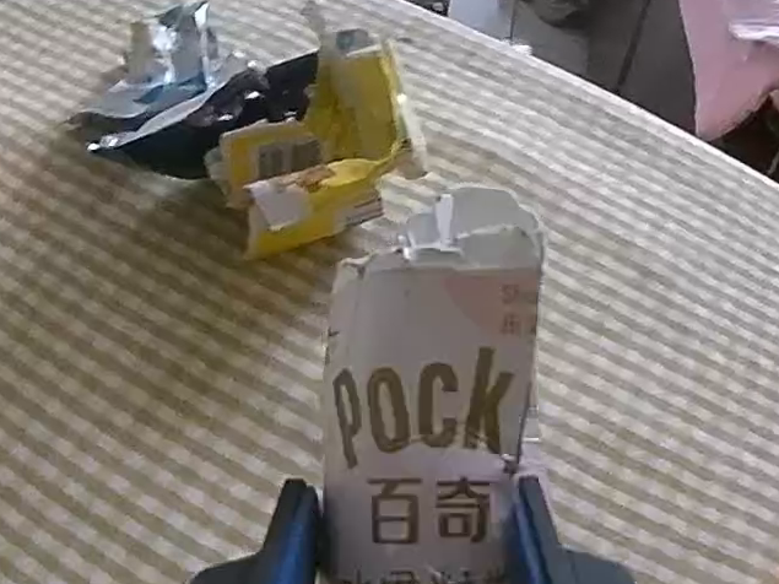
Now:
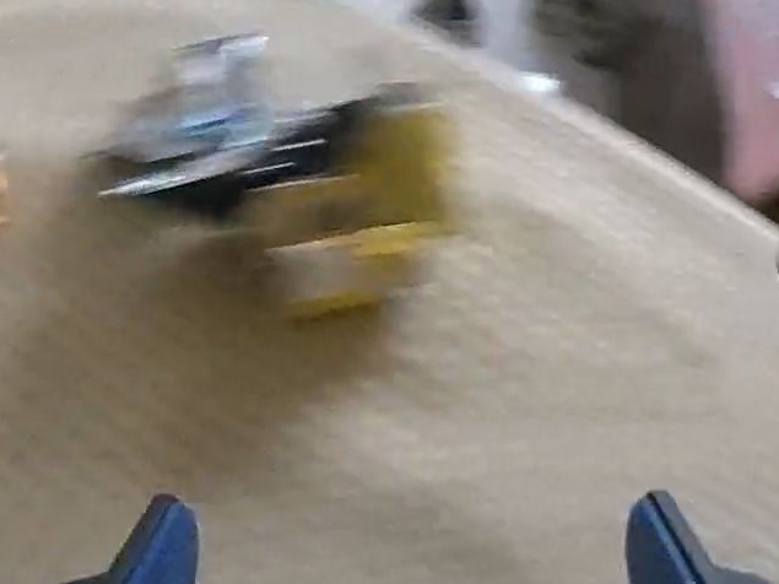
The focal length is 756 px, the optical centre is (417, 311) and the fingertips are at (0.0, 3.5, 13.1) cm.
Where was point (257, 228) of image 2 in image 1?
[220, 174]
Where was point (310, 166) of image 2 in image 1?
[269, 113]
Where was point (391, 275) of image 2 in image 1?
[351, 207]
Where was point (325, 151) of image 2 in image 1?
[283, 99]
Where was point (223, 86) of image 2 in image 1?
[189, 50]
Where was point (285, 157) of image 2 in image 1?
[244, 106]
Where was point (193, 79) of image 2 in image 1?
[160, 45]
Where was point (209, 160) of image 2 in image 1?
[173, 113]
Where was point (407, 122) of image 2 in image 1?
[358, 65]
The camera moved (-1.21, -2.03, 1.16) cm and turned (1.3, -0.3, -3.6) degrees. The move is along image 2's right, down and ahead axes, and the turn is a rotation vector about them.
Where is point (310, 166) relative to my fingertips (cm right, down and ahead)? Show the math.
In image 1: (269, 113)
Lens distortion: too large to triangulate
Depth by eye ≈ 27.1 cm
Right of the camera = (x - centre x) × depth / focal length = (310 - 417) × 27.1 / 756 = -3.8 cm
Down from the camera = (y - centre y) × depth / focal length = (166 - 311) × 27.1 / 756 = -5.2 cm
From the fingertips = (right, down, depth) - fingertips = (-3.8, -5.2, 27.1) - (0.0, 3.5, 13.1) = (-3.8, -8.7, 14.0) cm
Would the fingertips close on that exact spot? no
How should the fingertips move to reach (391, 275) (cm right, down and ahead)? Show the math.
In image 1: (351, 207)
Lens distortion: small
Without the rotation = (351, 207) rotated by (-1.3, 0.3, 3.6) degrees = (361, 221)
Disparity in y = 221 - 275 = -54 px
Pixels from centre = 221 - 311 = -90 px
Depth = (focal length × move down - pixels from centre × move ahead) / disparity = (756 × (-2.03) - (-90) × 1.16) / (-54) = (-1534.68 - (-104.4)) / (-54) = -1430.28 / (-54) = 26.5 cm
Right of the camera = (x - centre x) × depth / focal length = (391 - 417) × 26.5 / 756 = -0.9 cm
Down from the camera = (y - centre y) × depth / focal length = (275 - 311) × 26.5 / 756 = -1.3 cm
From the fingertips = (right, down, depth) - fingertips = (-0.9, -1.3, 26.5) - (0.0, 3.5, 13.1) = (-0.9, -4.8, 13.4) cm
Would the fingertips close on that exact spot? no
